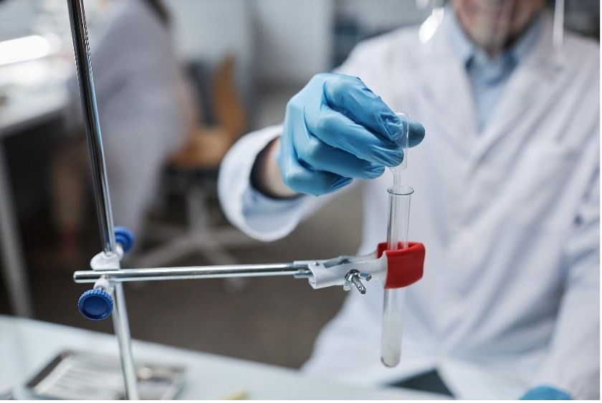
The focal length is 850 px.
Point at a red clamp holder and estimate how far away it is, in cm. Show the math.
Location: (403, 264)
Opposite edges: (385, 287), (422, 244)
Span in pixels = √((422 − 385)² + (287 − 244)²) = 57 px
True span ≈ 3.9 cm
Depth = focal length × true span ÷ span in pixels = 850 × 3.9 ÷ 57 = 58.2 cm
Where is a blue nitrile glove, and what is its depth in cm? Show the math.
Location: (339, 135)
Opposite edges: (276, 156), (419, 123)
Span in pixels = √((419 − 276)² + (156 − 123)²) = 147 px
True span ≈ 10.4 cm
Depth = focal length × true span ÷ span in pixels = 850 × 10.4 ÷ 147 = 60.1 cm
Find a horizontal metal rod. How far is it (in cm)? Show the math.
Location: (193, 272)
Opposite edges: (73, 276), (307, 269)
Span in pixels = √((307 − 73)² + (276 − 269)²) = 234 px
True span ≈ 15.7 cm
Depth = focal length × true span ÷ span in pixels = 850 × 15.7 ÷ 234 = 57.0 cm
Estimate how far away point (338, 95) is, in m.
0.589
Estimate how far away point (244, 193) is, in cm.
82.3
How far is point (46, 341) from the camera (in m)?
0.846
